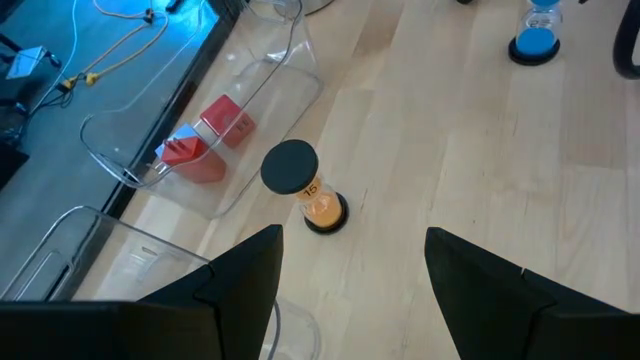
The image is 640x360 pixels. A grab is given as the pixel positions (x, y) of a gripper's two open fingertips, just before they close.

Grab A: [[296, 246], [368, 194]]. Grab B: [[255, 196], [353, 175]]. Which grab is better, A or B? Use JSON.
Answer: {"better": "B", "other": "misses"}

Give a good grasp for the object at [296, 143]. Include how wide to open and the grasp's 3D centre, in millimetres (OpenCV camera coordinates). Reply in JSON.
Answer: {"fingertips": [[270, 207], [334, 157]], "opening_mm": 68, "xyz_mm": [-17, -1, 274]}

